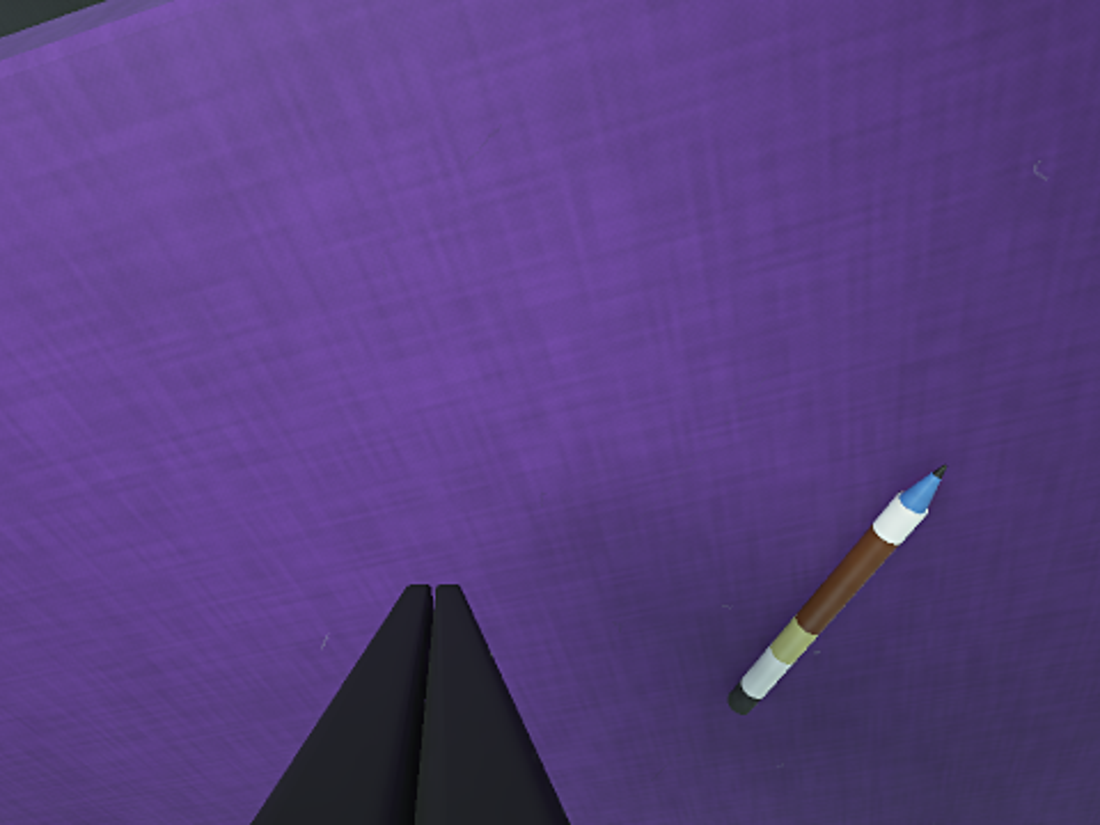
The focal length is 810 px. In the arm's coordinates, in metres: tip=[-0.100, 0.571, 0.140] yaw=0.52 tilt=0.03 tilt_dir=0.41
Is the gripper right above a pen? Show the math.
Pen: at (837, 590)
Going straight down, the gripper lands at: (440, 400)
Gap right in the image ≈ 0.097 m
Gap up in the image ≈ -0.060 m
Image right, in the arm's axes = (cos(yaw), sin(yaw)) = (cos(0.52), sin(0.52)) = (0.868, 0.497)
Image up, in the arm's axes = (-sin(yaw), cos(yaw)) = (-0.497, 0.868)
Move = gap right × image right + gap up × image up = 0.097 × (0.868, 0.497) + (-0.060) × (-0.497, 0.868) = (0.114, -0.004) m
New position = tip + move = (-0.100, 0.571) + (0.114, -0.004) = (0.014, 0.567) m
Length of the move = √(0.114² + (-0.004)²) = 0.114 m
Lined up (within 0.02 m)? 0.114 ≥ 0.02, so no
